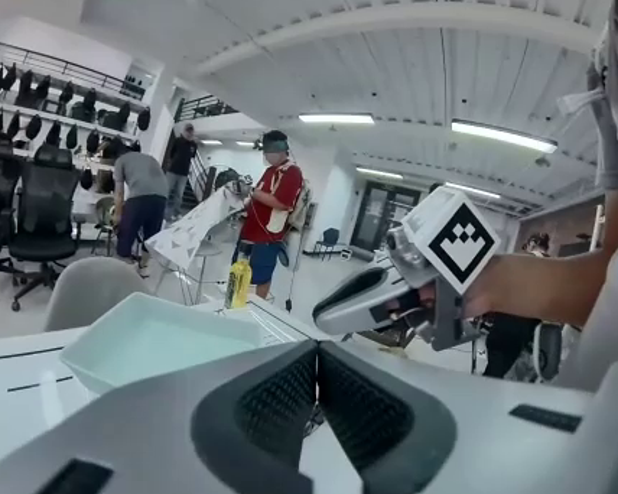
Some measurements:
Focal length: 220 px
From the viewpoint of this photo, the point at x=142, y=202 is 172 centimetres away.
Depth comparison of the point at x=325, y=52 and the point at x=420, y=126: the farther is the point at x=420, y=126.
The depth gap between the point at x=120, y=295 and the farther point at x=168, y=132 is 359 centimetres.
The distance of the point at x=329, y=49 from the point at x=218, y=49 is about 153 centimetres.
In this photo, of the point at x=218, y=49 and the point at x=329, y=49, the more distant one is the point at x=218, y=49.
